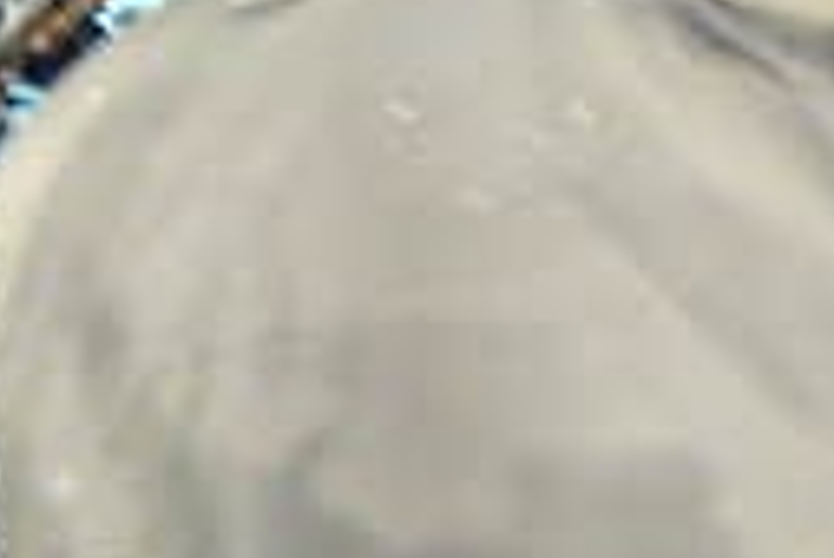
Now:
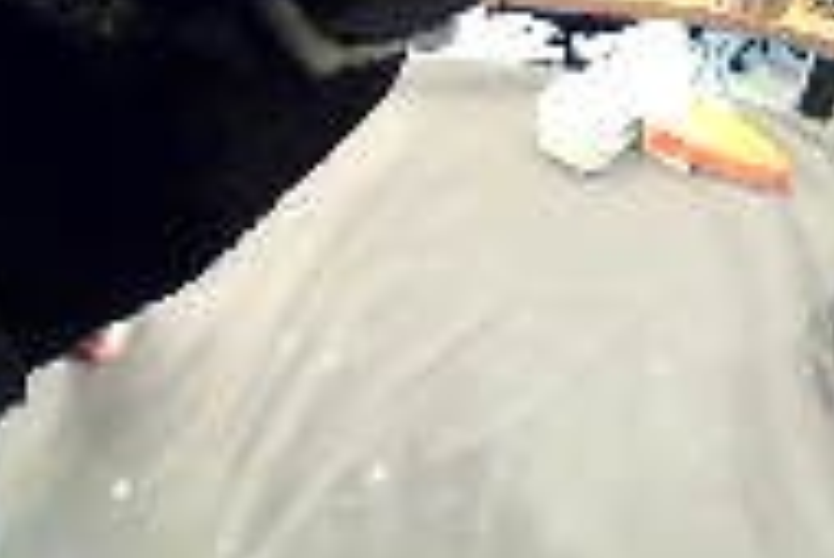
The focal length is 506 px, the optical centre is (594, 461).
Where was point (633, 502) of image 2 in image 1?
[410, 325]
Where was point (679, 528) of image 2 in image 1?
[512, 332]
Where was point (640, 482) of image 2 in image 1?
[413, 286]
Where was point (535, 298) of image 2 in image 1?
[224, 138]
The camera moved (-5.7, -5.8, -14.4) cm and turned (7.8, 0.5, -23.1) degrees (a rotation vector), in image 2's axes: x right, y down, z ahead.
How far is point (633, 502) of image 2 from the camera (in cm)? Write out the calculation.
Match in image 1: (410, 325)
Lens distortion: too large to triangulate
Depth by eye: about 27.7 cm
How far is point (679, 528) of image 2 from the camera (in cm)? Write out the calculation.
Match in image 1: (512, 332)
Lens distortion: small
With the camera's turn undone = (512, 332) rotated by (-7.8, -0.5, 23.1) degrees = (552, 380)
Parallax in y = 380 - 528 = -148 px
Pixels from centre = 380 - 461 = -81 px
Depth = (focal length * move down - pixels from centre * move ahead) / parallax = (506 * (-5.8) - (-81) * (-14.4)) / (-148) = (-2934.8 - 1166.4) / (-148) = -4101.2 / (-148) = 27.7 cm
